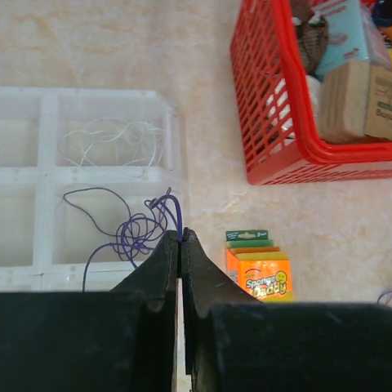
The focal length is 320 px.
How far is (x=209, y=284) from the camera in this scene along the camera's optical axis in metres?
0.09

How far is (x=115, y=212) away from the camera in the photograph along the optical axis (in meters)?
0.47

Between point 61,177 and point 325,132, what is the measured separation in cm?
34.1

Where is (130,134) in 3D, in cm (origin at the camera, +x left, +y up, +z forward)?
(10.4, 9.6, 49.7)

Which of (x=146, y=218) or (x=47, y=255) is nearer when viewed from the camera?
(x=47, y=255)

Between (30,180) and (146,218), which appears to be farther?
(146,218)

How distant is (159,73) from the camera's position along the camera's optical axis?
535 mm

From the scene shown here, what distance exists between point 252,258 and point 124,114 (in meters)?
0.28

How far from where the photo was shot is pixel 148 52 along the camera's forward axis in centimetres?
53.8

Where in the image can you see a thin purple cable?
(132, 232)

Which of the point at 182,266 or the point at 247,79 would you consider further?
the point at 247,79

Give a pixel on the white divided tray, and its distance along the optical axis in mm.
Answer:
(44, 176), 387 mm

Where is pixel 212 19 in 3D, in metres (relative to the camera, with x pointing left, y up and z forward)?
(-0.030, 0.319, 0.578)

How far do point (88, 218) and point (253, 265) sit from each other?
0.24 m

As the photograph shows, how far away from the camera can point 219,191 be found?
1.679 feet

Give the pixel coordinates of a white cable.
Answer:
[114,139]

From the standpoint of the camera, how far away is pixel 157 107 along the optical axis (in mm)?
461

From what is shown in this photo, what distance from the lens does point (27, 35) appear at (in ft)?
1.65

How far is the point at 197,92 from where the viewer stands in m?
0.54

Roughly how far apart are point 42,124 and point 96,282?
0.21 metres
